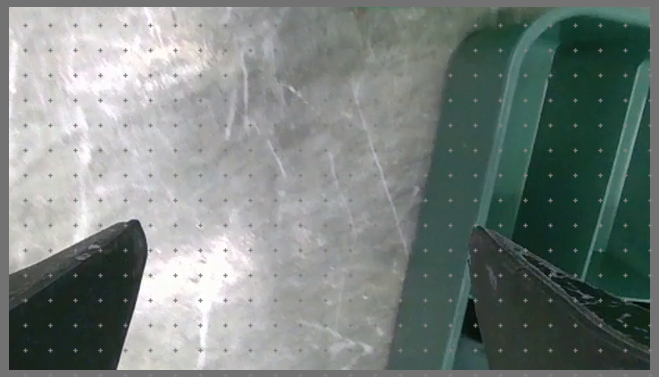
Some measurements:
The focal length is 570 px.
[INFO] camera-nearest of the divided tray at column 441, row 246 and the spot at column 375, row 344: the divided tray at column 441, row 246
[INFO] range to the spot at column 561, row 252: 26.2 centimeters
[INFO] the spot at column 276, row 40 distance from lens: 26.6 centimeters
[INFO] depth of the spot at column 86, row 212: 27.3 centimeters
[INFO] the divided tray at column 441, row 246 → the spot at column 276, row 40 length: 12.2 centimeters
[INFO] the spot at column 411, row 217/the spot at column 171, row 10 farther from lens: the spot at column 411, row 217
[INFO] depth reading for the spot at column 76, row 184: 26.9 centimeters
